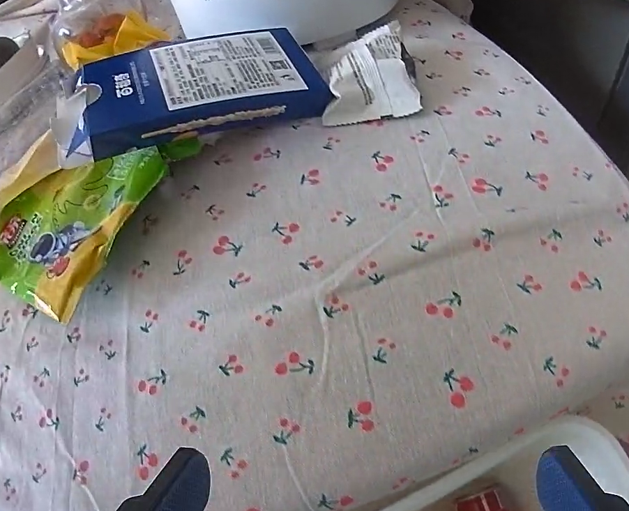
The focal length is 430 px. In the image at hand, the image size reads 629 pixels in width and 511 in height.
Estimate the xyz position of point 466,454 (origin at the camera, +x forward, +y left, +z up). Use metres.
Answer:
(0.163, -0.065, -0.085)

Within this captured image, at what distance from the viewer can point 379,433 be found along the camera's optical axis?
0.168 m

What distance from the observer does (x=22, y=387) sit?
8.49 inches

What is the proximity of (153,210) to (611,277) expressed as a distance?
0.278 metres

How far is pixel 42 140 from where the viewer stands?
0.890 feet

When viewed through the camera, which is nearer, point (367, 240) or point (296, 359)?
point (296, 359)

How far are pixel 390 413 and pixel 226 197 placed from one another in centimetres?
16.3

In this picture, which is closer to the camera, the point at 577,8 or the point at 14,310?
the point at 14,310

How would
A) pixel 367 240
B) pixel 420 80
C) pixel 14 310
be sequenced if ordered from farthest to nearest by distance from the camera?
1. pixel 420 80
2. pixel 14 310
3. pixel 367 240

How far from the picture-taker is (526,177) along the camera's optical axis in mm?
232

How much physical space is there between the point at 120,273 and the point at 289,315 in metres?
0.119

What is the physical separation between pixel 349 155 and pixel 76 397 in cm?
21.6

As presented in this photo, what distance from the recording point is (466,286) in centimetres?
19.9

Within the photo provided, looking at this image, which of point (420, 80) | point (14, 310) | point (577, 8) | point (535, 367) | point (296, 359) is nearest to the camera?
point (535, 367)

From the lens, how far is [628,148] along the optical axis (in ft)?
1.111

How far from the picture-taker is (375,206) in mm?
238

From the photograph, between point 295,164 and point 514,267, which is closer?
point 514,267

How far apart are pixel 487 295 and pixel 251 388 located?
121 millimetres

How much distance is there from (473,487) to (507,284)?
266 mm

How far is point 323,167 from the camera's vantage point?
0.263 meters

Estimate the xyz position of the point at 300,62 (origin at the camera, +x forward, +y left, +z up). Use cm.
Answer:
(28.6, 1.3, 13.9)

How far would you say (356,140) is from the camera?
272 millimetres

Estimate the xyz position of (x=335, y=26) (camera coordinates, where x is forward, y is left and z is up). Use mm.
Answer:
(326, -11, 195)
